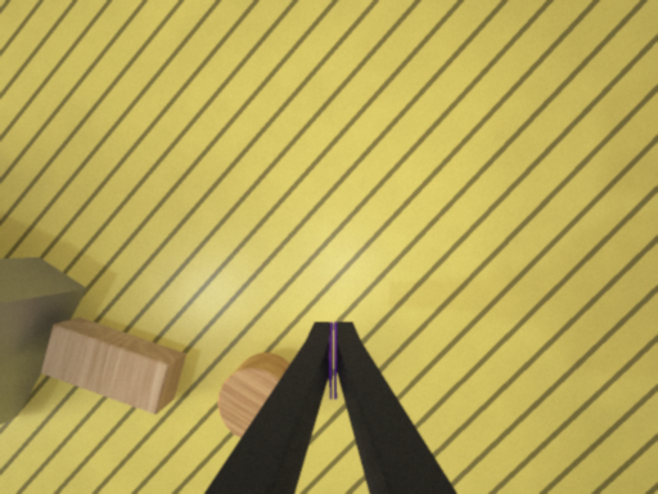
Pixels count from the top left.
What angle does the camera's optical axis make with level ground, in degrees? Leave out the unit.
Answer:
84
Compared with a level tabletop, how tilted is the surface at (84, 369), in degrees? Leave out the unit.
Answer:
0
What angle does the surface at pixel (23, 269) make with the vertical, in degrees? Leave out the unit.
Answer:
0
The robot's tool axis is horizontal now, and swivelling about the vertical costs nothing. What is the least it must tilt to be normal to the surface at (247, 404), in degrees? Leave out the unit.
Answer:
90
